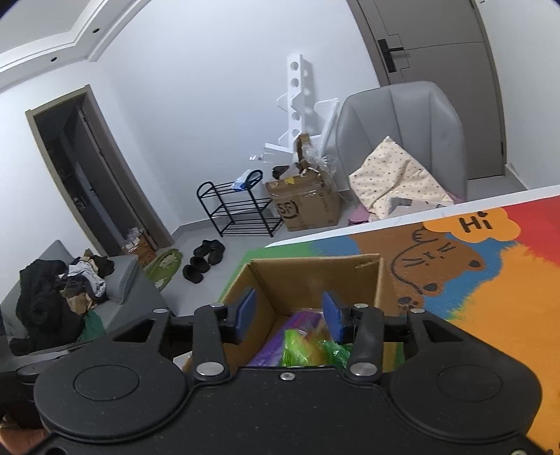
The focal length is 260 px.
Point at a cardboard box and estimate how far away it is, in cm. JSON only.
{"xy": [306, 203], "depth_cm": 177.7}
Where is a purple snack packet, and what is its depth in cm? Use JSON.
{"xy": [306, 321], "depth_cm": 27.6}
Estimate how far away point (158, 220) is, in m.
2.604
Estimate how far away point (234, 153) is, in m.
2.065
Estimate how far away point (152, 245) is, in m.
2.709
